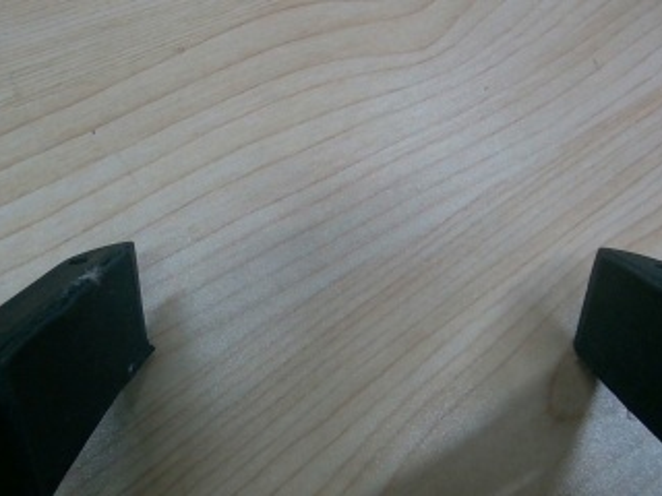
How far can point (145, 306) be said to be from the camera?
4.01 inches

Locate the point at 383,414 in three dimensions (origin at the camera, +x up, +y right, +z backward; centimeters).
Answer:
(-3.5, 1.1, -9.4)

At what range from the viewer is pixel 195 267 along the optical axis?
10.7cm

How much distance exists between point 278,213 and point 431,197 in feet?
0.13

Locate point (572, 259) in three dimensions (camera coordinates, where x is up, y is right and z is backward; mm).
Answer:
(-3, 58, -110)

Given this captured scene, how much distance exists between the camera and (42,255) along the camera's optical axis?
0.350 feet

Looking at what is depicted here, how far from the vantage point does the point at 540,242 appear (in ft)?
0.36

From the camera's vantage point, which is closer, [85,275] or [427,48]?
[85,275]

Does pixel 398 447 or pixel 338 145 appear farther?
pixel 338 145

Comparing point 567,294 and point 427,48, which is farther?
point 427,48

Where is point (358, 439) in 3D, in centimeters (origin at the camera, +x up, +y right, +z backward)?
(-3.9, 0.6, -9.2)

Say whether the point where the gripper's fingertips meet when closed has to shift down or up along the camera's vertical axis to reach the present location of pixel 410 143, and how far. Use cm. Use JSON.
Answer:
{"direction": "up", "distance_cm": 3.6}

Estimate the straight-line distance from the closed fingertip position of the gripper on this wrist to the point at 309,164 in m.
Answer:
0.03

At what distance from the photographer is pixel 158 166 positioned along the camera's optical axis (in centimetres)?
11.8

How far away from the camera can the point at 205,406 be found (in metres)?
0.09

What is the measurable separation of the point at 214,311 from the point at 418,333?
47mm

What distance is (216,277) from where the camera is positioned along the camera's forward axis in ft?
0.35

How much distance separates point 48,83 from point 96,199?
4.4cm

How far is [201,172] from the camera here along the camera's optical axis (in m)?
0.12

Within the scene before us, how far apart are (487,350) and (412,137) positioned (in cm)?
5.9

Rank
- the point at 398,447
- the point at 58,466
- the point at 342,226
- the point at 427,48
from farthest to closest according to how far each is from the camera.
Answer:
1. the point at 427,48
2. the point at 342,226
3. the point at 398,447
4. the point at 58,466

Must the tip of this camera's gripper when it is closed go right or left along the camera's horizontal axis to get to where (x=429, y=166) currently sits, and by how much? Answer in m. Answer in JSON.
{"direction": "right", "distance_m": 0.019}

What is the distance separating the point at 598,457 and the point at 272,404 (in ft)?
0.22

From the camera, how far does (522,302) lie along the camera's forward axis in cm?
10.5

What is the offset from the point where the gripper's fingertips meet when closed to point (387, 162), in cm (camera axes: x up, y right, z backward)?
(3.0, 0.9, -0.6)

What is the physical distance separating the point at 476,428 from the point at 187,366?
0.206 feet

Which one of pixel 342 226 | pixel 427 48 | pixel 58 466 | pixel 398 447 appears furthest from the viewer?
pixel 427 48
